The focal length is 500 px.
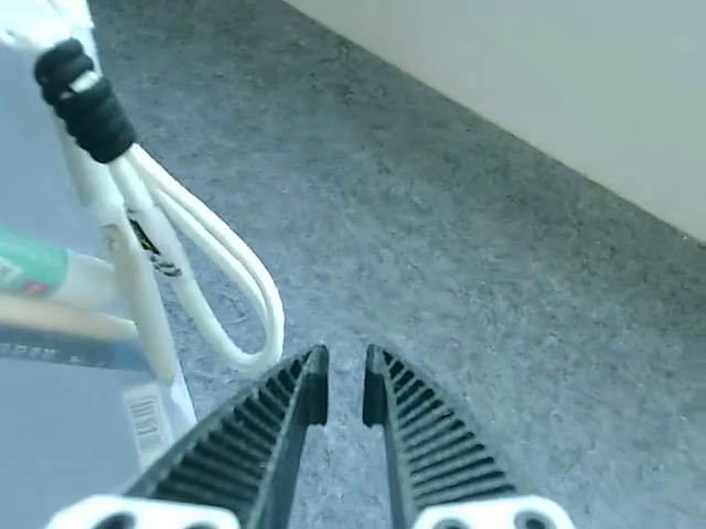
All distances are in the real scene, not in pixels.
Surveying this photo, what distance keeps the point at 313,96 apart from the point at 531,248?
8.71 inches

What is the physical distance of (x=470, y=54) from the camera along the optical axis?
43.9 centimetres

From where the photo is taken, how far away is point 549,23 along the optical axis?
398 mm

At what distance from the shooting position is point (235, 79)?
0.413 m

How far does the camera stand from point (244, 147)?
1.241ft

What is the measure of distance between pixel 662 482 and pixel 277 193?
321 mm

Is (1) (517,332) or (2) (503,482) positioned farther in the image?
(1) (517,332)

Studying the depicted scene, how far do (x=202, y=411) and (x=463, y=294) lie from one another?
189mm

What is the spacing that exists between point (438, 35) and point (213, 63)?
0.641 feet

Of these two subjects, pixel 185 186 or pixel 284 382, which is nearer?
pixel 284 382

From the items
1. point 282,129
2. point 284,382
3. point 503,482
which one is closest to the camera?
point 503,482

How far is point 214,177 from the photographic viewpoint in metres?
0.356

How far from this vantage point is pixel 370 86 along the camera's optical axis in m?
0.450

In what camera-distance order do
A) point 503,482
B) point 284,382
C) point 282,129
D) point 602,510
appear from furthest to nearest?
point 282,129 > point 602,510 > point 284,382 > point 503,482

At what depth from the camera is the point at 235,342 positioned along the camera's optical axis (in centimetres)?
29.4

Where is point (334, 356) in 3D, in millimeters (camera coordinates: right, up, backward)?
(-21, -56, -305)

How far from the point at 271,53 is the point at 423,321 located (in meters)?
0.277

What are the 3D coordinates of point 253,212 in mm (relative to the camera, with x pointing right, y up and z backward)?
(-81, 37, -348)

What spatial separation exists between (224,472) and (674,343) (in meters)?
0.390

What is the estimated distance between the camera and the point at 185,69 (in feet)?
1.329

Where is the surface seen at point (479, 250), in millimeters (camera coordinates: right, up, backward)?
(85, 11, -380)

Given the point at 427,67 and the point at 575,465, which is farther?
the point at 427,67

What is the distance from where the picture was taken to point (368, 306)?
0.330 meters
